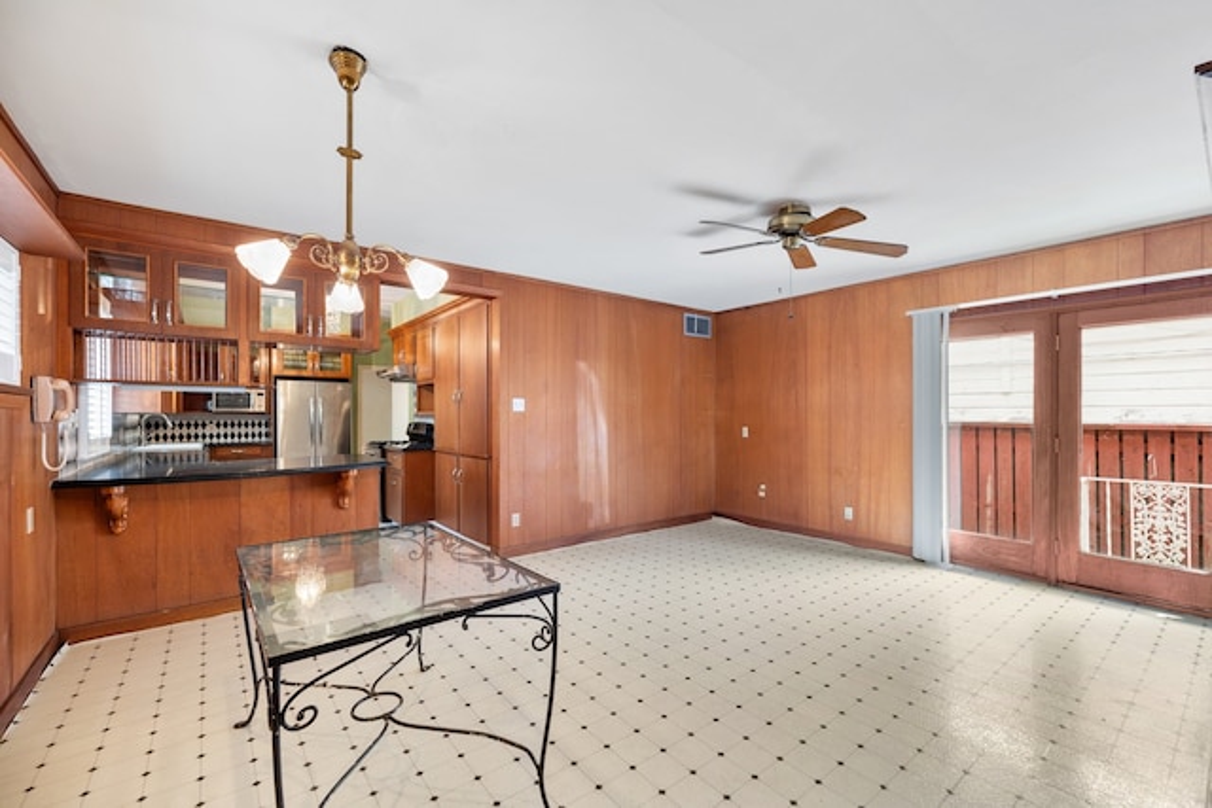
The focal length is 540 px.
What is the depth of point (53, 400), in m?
2.65
